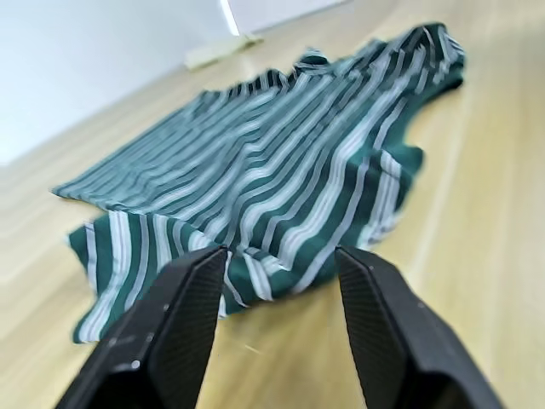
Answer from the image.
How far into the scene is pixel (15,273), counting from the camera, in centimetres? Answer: 23.2 cm.
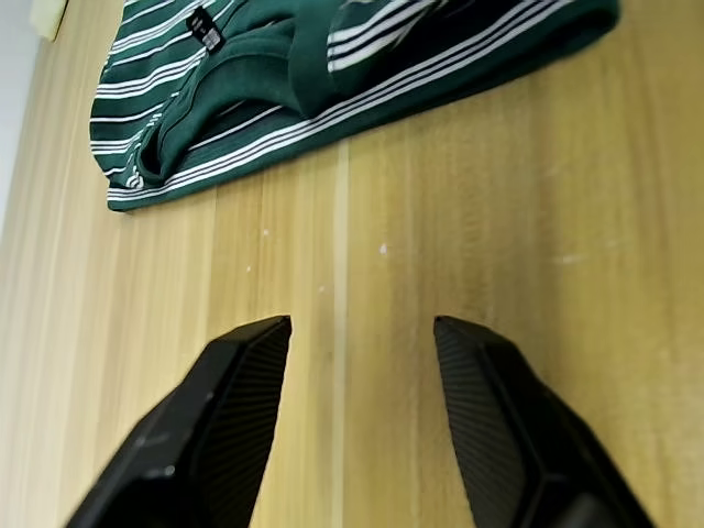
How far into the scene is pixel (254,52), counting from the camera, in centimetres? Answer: 16.1 cm.
